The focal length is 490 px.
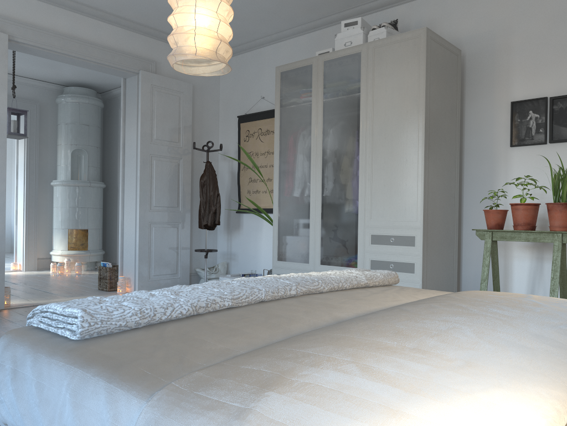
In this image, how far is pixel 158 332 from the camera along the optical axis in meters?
1.17

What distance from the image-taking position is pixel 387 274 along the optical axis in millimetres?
2106

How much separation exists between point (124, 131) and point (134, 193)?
73cm

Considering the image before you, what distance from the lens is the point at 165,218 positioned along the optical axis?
535cm

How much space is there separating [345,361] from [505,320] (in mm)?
425

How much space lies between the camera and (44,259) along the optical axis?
7.41 metres

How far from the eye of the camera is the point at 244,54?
572cm

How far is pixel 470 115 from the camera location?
395cm

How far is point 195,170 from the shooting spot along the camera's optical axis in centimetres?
576

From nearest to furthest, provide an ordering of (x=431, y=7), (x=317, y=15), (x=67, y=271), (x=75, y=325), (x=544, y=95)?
(x=75, y=325) → (x=544, y=95) → (x=431, y=7) → (x=317, y=15) → (x=67, y=271)

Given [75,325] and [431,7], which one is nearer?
[75,325]

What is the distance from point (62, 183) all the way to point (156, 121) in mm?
2692

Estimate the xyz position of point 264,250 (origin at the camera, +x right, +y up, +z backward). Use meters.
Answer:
(-0.21, -0.32, -5.48)

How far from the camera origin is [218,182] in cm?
601

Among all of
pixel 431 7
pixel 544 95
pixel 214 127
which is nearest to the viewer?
pixel 544 95

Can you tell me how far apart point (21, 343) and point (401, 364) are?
2.92ft

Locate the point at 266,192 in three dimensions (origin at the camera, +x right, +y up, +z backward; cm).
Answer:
(-19, 33, -543)

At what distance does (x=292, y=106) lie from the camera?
278 inches

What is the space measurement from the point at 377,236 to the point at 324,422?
309 cm

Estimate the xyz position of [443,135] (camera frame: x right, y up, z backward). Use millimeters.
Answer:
(1191, 643, -3662)

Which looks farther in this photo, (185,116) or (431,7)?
(185,116)

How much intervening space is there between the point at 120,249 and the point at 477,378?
5.06 m

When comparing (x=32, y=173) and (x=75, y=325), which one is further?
(x=32, y=173)
